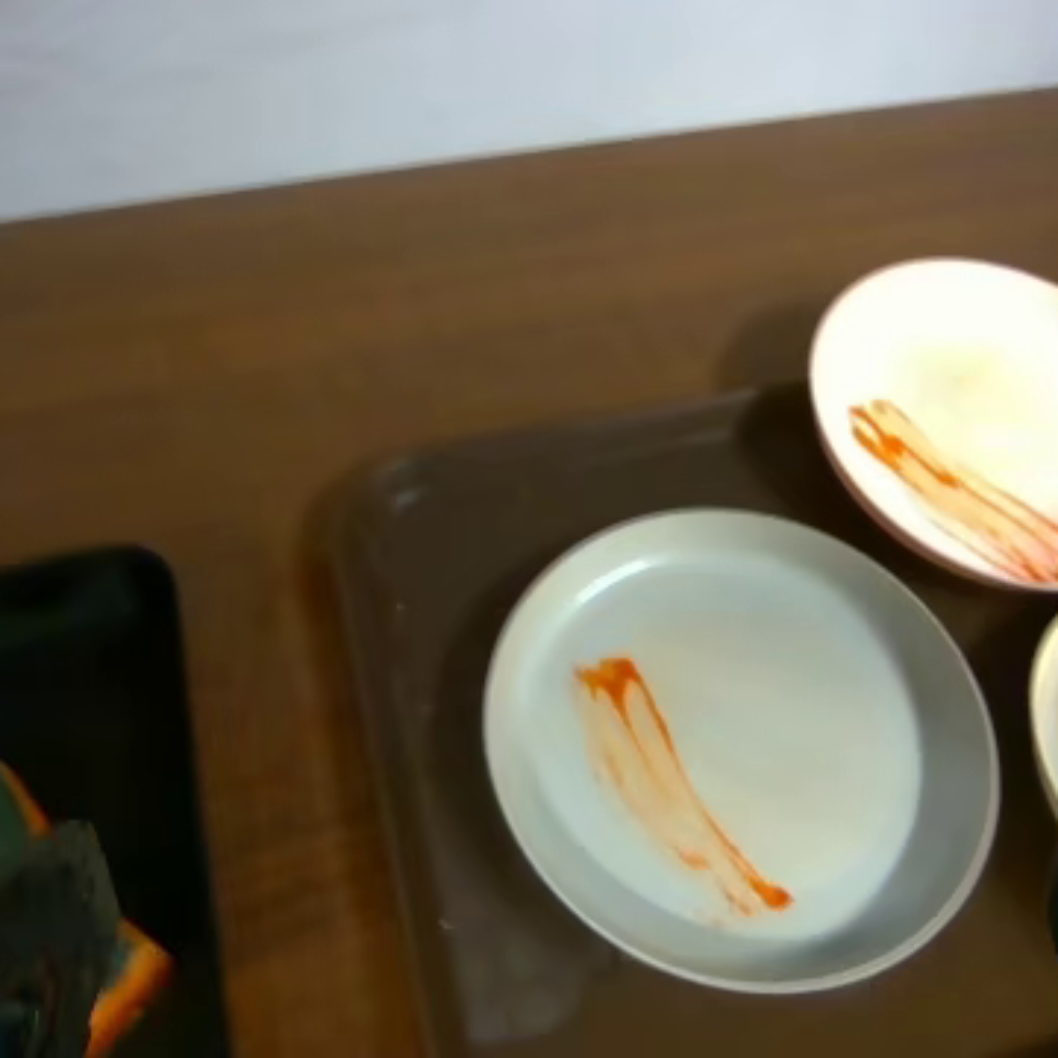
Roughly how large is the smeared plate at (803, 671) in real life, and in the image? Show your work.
True size ~ 18.7 cm
Opposite edges: (489, 752), (994, 752)
Size in the image = 994 - 489 = 505 px
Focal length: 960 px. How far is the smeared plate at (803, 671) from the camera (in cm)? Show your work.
Distance from the camera = focal length * true size / size in the image = 960 * 18.7 / 505 = 35.5 cm
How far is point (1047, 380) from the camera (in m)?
0.48
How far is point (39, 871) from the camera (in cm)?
8.3
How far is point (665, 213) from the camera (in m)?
0.57
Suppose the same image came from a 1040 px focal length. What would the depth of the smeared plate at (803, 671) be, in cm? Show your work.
Distance from the camera = focal length * true size / size in the image = 1040 * 18.7 / 505 = 38.5 cm
